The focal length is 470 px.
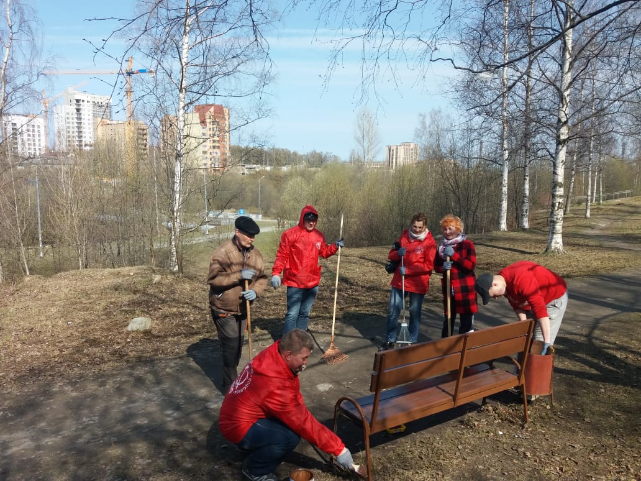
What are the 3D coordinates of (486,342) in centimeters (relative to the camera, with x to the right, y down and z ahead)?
(131, 81, 373)

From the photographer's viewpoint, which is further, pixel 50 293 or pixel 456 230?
pixel 50 293

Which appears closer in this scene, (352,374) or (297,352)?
(297,352)

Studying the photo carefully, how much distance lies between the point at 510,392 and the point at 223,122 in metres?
10.0

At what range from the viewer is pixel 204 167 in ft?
40.9

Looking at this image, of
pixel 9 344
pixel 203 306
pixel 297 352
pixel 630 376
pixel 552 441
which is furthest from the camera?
pixel 203 306

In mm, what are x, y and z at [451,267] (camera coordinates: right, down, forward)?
(1417, 293, 5098)

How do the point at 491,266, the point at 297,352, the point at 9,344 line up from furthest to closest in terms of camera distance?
the point at 491,266 > the point at 9,344 > the point at 297,352

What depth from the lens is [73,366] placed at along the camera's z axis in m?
5.74

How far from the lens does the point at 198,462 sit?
136 inches

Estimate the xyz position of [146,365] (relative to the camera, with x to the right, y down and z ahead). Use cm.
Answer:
(-209, 151, 568)

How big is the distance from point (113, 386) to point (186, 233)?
8183 millimetres

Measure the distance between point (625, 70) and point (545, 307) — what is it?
3.01 meters

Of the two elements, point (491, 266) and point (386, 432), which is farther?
point (491, 266)

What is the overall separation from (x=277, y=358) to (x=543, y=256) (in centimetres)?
1149

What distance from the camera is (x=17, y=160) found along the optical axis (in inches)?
711

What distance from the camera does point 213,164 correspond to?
13.1 m

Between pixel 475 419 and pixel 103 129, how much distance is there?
1072cm

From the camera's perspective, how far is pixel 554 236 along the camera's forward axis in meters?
12.9

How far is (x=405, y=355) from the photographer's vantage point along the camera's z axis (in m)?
3.22

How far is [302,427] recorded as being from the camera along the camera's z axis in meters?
2.96

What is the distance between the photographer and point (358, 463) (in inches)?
133

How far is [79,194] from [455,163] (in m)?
18.2
